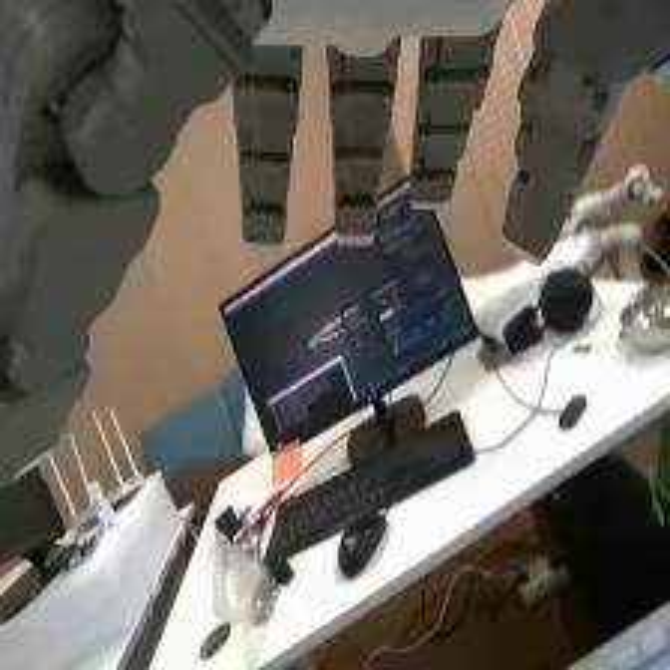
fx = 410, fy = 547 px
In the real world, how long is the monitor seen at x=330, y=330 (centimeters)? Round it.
54 centimeters
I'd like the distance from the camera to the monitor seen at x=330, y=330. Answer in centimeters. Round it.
99 centimeters
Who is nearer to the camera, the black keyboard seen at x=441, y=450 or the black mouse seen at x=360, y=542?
the black mouse
